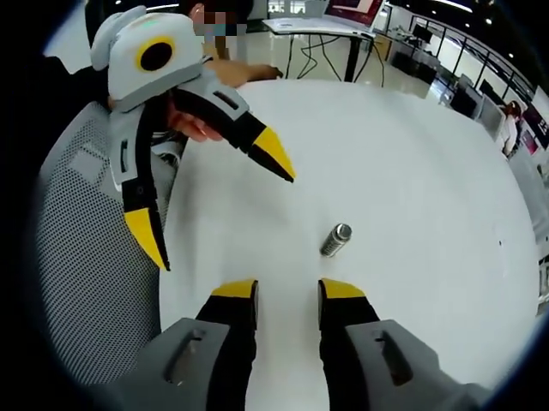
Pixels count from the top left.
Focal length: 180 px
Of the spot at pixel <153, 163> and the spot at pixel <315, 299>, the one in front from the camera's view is the spot at pixel <315, 299>.
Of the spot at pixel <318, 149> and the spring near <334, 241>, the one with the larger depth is the spot at pixel <318, 149>.
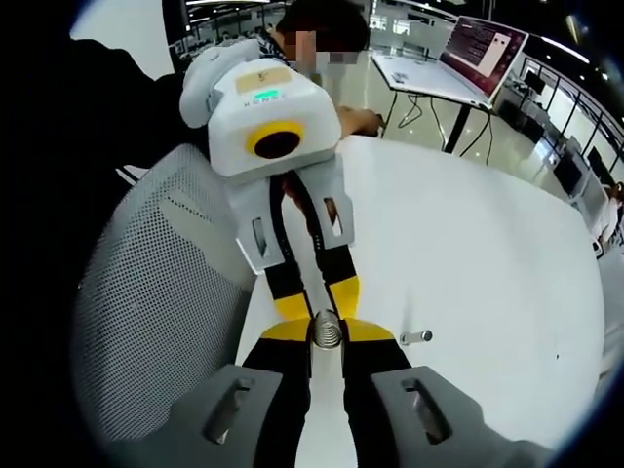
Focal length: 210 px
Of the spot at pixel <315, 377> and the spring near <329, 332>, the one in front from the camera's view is the spring near <329, 332>.
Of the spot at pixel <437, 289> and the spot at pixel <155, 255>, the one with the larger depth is the spot at pixel <437, 289>.
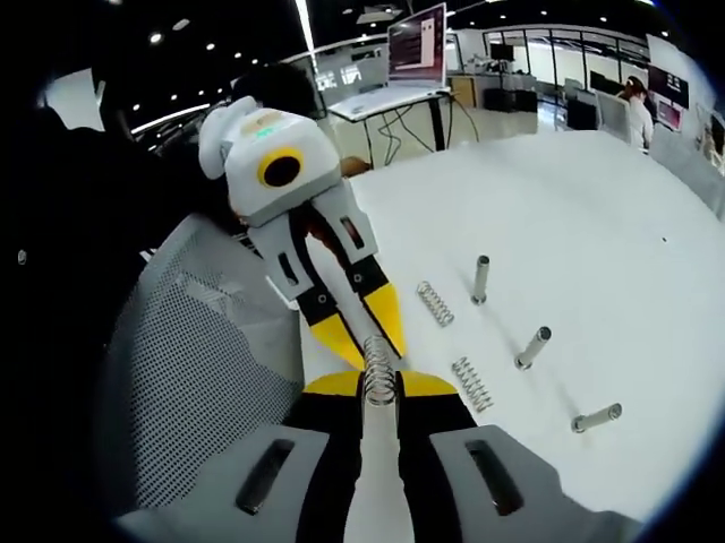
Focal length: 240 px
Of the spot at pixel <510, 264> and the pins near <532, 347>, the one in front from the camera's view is the pins near <532, 347>.
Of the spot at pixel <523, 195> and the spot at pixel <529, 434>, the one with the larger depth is the spot at pixel <523, 195>.
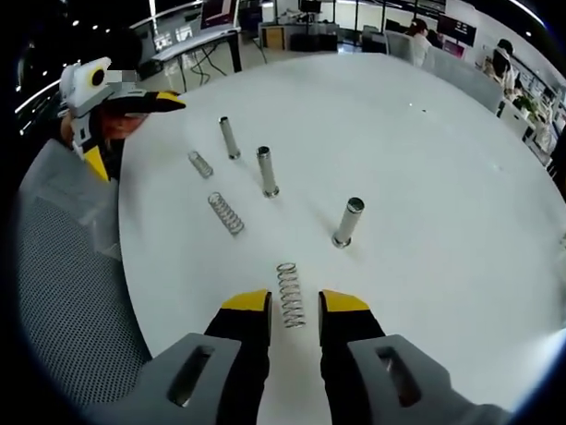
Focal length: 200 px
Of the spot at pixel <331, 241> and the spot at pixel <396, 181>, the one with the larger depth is the spot at pixel <396, 181>.
